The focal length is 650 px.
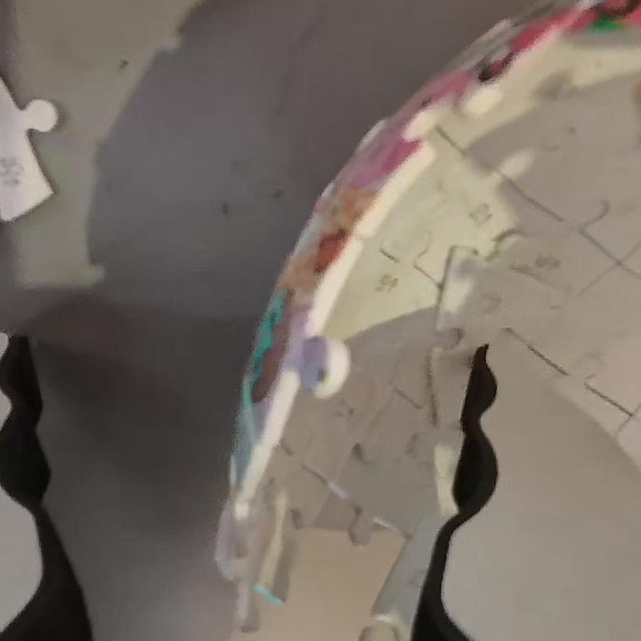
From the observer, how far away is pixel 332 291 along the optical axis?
6.3cm

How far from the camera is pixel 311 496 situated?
0.107m

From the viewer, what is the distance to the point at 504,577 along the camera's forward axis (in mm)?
75

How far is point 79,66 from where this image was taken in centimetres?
12.1

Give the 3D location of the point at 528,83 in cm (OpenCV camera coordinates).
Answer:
(1.8, -2.0, 6.2)

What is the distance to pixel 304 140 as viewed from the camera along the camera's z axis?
133mm

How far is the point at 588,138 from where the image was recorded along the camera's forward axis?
9.7 centimetres

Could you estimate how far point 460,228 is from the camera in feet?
0.355

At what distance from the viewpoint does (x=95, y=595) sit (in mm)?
164

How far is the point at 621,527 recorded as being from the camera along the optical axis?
84 millimetres
